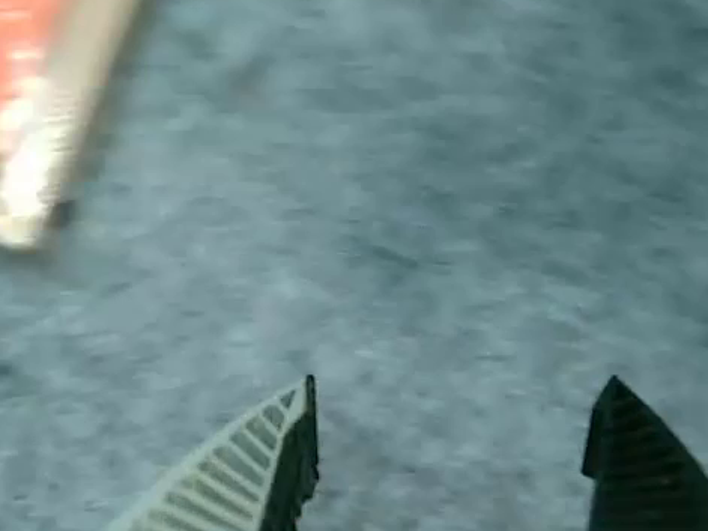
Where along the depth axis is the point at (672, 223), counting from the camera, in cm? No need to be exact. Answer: About 14 cm.
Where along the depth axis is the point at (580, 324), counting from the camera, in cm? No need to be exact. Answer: About 15 cm.
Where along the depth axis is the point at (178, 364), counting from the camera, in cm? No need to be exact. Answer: About 15 cm.
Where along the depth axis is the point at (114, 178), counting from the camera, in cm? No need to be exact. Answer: About 14 cm.
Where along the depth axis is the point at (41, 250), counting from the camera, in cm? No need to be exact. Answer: About 14 cm.
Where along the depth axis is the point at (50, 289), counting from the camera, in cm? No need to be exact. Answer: About 15 cm.
